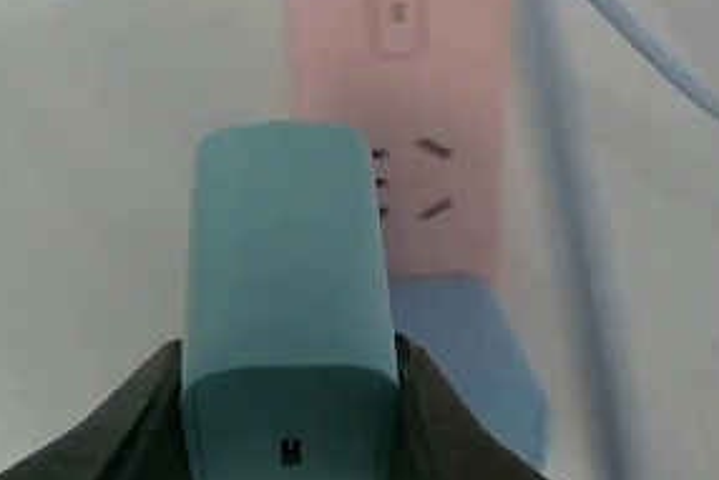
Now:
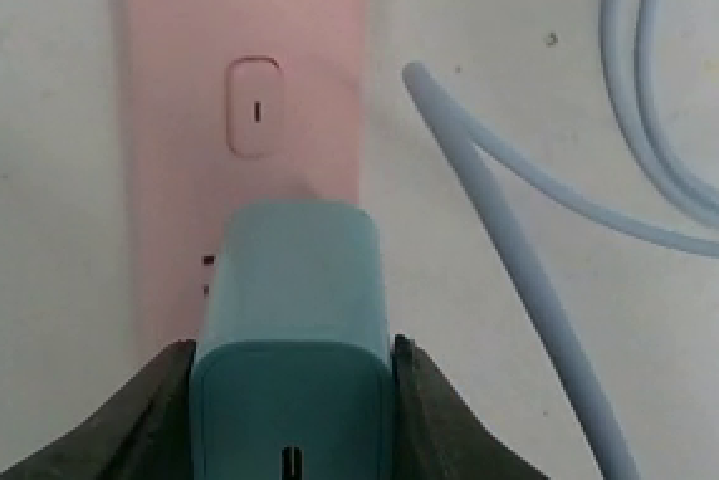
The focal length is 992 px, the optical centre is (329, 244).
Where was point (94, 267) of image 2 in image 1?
hidden
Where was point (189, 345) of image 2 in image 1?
moved
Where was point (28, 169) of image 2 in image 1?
[213, 82]
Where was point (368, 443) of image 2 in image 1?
on the gripper
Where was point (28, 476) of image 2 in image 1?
on the gripper
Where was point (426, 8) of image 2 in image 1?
out of view
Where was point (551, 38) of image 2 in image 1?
out of view
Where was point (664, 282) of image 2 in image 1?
out of view
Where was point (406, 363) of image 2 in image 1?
on the gripper
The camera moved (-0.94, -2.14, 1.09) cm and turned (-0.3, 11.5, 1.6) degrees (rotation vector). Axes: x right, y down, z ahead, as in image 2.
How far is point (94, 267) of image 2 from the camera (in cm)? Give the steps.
In image 1: hidden, so can't triangulate
Depth by eye ≈ 21.7 cm
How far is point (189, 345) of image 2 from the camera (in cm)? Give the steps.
In image 1: it moved, so can't triangulate
Depth by eye ≈ 14.3 cm
